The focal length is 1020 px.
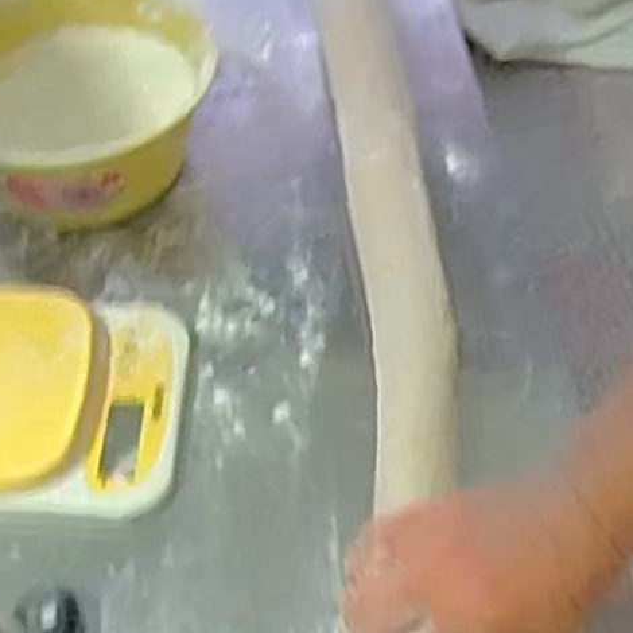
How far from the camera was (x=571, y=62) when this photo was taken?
205.2 centimetres

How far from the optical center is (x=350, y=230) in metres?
0.685

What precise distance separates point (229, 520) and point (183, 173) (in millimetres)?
282

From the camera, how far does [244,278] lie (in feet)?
2.253

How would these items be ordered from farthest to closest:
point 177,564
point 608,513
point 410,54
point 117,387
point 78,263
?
point 410,54 > point 78,263 > point 117,387 > point 177,564 > point 608,513

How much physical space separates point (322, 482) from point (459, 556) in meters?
0.134

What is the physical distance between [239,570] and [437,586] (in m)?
0.127

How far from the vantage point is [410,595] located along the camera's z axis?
0.479 metres

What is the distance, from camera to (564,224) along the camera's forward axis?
1754 mm

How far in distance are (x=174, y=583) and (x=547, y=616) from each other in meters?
0.198

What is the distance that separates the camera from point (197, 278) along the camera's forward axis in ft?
2.258

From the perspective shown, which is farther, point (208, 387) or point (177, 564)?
point (208, 387)

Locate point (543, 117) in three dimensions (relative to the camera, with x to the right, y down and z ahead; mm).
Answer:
(422, -371, 1938)

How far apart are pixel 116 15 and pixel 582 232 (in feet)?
3.783

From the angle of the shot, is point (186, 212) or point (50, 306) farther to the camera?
point (186, 212)

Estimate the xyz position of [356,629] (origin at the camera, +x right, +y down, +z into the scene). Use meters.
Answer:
(0.018, 0.147, 0.483)

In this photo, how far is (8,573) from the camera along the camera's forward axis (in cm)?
55.2

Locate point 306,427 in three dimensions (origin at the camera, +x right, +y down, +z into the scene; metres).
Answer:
(-0.006, 0.067, 0.621)

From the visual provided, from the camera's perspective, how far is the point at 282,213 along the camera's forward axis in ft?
2.380

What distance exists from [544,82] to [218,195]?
141.2cm

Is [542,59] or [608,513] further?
[542,59]

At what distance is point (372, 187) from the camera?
700mm

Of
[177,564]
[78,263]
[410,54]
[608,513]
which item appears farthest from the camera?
[410,54]
